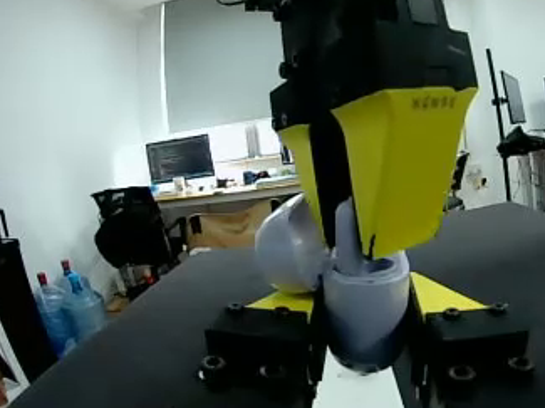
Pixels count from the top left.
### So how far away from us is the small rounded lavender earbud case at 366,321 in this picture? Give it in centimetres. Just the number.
8.5

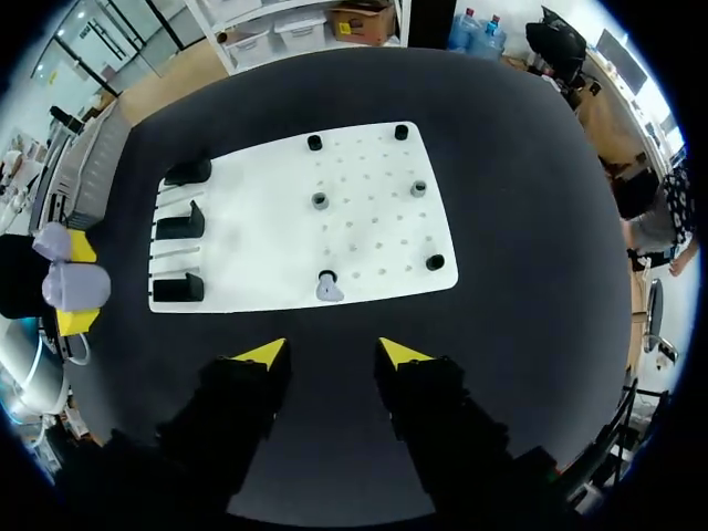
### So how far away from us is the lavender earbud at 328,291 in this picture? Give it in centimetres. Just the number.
14.2

